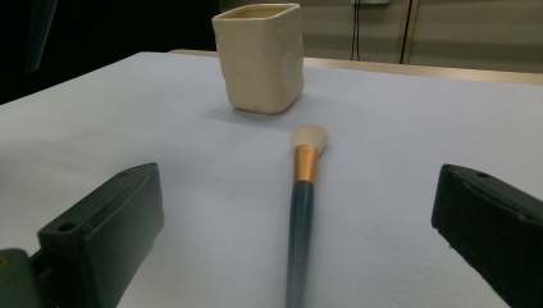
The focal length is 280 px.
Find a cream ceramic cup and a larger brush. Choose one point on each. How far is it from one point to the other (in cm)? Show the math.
Cream ceramic cup: at (259, 28), depth ≈ 27.2 cm
Larger brush: at (310, 136), depth ≈ 25.5 cm
Offset in the image plane ≈ 11.7 cm
Depth offset = 27.2 - 25.5 = 1.7 cm
Straight-line distance = √(offset in the image plane² + depth offset²) = √(11.7² + 1.7²) = 11.8 cm
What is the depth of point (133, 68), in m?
0.56
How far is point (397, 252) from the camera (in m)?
0.17
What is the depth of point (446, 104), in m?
0.31
